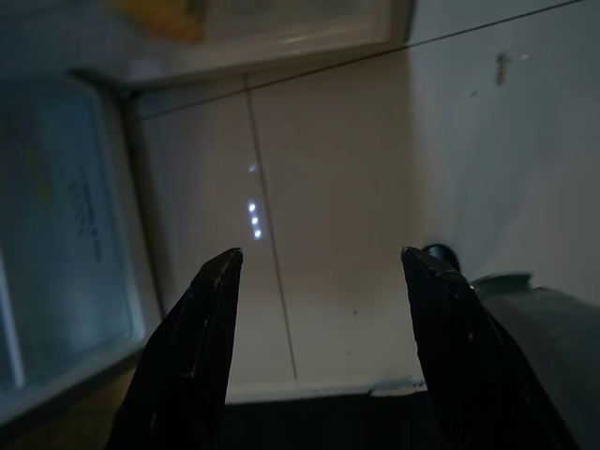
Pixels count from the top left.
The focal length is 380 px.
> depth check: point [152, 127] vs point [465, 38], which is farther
Point [152, 127]
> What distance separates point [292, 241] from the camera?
68.3 centimetres
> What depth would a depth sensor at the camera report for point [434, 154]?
62.6 centimetres
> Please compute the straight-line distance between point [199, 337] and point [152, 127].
76.0 centimetres
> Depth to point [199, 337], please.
7.4 centimetres
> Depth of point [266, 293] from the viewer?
69.2 centimetres
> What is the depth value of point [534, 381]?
6.7 centimetres
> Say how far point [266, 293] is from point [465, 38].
54.1 centimetres
